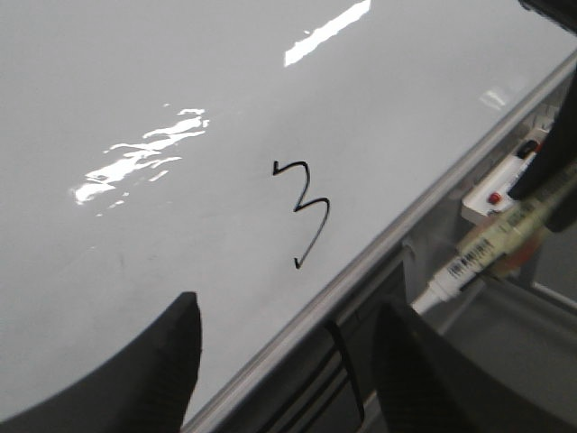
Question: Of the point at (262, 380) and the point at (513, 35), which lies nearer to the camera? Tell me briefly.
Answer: The point at (262, 380) is nearer the lens.

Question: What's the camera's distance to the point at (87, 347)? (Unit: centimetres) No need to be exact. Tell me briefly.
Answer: Close to 30 cm.

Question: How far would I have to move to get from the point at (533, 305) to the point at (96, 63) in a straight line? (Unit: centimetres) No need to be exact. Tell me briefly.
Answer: Just about 125 cm.

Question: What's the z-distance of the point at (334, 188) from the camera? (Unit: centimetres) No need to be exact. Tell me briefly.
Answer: It's roughly 39 cm from the lens.

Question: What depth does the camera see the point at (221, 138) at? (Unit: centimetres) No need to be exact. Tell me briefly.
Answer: Approximately 35 cm.

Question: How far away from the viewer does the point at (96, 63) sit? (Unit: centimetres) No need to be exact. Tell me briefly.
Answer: I'd say 31 cm.

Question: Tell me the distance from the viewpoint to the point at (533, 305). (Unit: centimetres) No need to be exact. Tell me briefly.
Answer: Depth: 120 cm.

